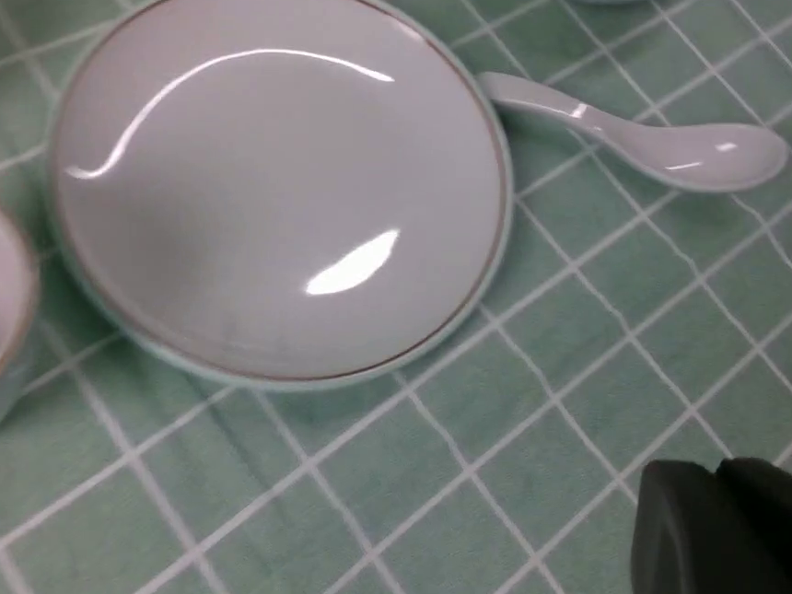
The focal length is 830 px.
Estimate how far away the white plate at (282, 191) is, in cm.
32.1
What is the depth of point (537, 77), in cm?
40.1
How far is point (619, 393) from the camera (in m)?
0.344
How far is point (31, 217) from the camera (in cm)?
31.0
